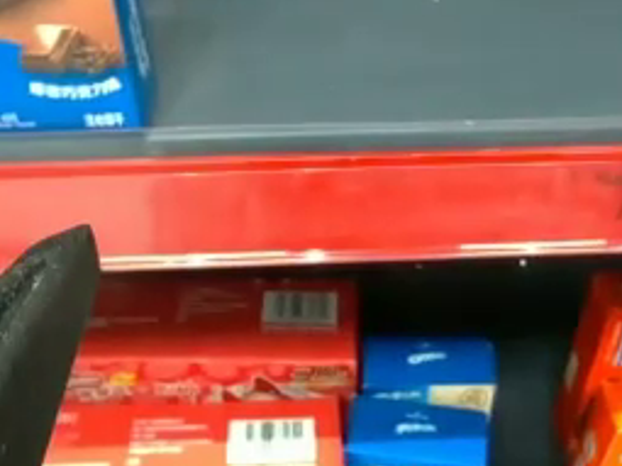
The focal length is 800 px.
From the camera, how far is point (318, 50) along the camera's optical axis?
343 millimetres

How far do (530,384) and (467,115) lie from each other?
1.532 feet

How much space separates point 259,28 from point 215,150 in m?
0.09

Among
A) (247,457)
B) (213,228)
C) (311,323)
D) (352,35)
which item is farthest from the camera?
(311,323)

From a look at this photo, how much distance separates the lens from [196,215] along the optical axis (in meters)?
0.29

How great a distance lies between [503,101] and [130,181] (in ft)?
0.46

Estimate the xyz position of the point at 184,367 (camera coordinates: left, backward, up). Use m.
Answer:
(0.089, -0.570, -0.096)

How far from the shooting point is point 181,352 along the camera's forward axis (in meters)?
0.57

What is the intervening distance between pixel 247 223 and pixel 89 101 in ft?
0.22

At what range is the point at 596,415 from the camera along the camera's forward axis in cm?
52.3

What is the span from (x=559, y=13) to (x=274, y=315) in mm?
309

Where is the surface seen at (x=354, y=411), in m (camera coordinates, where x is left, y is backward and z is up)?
(-0.030, -0.548, -0.123)

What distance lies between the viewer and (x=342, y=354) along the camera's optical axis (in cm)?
56.8

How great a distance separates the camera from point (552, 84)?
318 millimetres

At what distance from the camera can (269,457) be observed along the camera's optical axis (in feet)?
1.64

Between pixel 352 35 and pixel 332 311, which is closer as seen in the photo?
pixel 352 35

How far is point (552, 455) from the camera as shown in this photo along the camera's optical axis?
0.66m

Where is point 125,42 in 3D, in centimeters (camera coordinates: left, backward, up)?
(6.0, -27.4, 6.1)

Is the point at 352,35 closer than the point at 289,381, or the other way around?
the point at 352,35

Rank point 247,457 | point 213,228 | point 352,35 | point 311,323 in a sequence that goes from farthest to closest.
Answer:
point 311,323 > point 247,457 > point 352,35 > point 213,228

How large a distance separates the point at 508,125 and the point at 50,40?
158 millimetres

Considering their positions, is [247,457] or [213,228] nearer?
[213,228]

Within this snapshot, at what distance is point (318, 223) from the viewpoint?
0.29m
